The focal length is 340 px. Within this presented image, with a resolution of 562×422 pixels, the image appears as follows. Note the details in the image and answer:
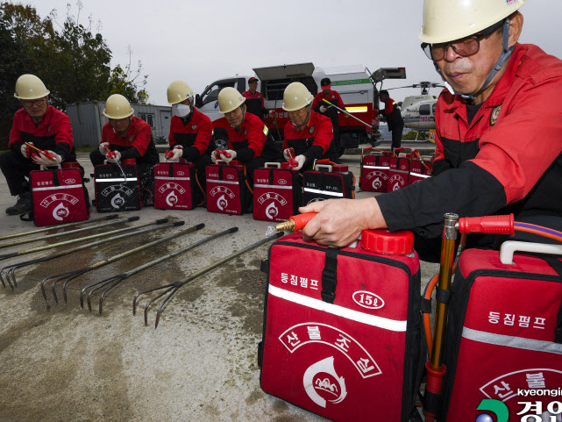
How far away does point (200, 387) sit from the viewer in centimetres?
154

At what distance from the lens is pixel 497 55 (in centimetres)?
132

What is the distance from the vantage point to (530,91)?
1.16 meters

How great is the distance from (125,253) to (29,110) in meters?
2.99

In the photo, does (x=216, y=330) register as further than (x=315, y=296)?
Yes

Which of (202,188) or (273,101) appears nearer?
(202,188)

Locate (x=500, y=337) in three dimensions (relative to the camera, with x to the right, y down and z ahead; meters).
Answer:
(0.65, 0.37, 1.00)

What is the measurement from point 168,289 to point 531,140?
2.13 meters

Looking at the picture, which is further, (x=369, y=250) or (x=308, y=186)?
(x=308, y=186)

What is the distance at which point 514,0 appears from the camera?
1.24 meters

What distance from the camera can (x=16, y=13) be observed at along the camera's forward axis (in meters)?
23.7

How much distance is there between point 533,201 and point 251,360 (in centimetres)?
144

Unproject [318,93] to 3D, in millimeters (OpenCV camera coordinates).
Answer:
(944, -2922, 8367)

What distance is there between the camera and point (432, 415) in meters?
1.24

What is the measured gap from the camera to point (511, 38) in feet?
4.29

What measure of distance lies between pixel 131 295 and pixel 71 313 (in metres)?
0.35

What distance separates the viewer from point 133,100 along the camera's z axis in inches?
939

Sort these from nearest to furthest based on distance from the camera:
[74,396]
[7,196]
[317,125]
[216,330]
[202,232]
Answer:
[74,396]
[216,330]
[202,232]
[317,125]
[7,196]

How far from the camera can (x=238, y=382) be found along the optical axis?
1.56 metres

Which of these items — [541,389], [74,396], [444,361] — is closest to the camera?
[541,389]

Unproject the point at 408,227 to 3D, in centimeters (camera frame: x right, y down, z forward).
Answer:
(41, 5, 109)

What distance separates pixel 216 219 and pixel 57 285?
6.65ft

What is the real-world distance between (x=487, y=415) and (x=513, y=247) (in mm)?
529
